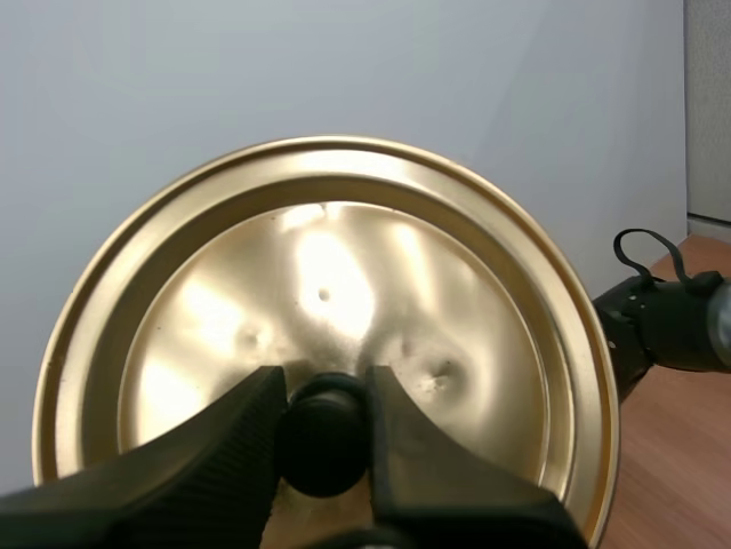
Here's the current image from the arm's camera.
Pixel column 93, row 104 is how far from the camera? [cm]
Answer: 32.6
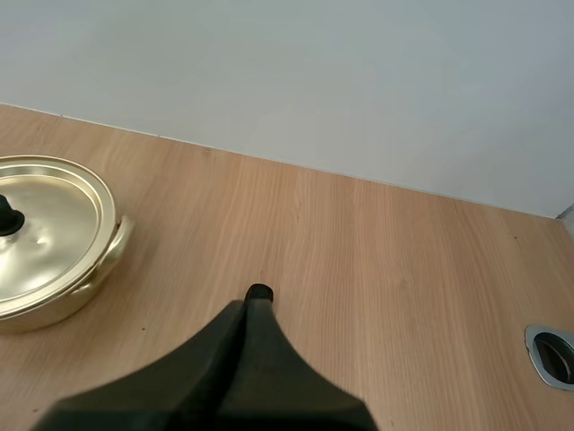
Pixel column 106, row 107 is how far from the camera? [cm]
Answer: 46.8
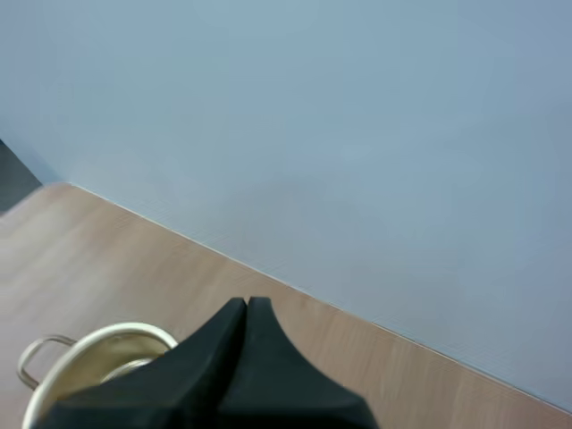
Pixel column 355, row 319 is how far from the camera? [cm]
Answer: 46.7
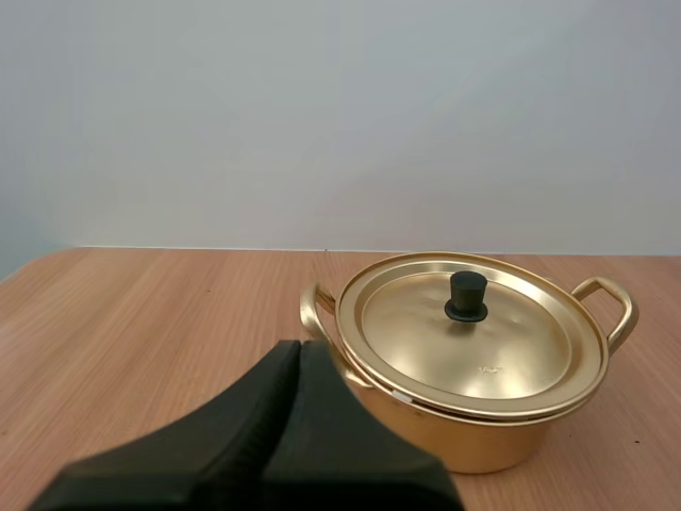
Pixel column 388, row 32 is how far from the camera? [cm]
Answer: 39.5
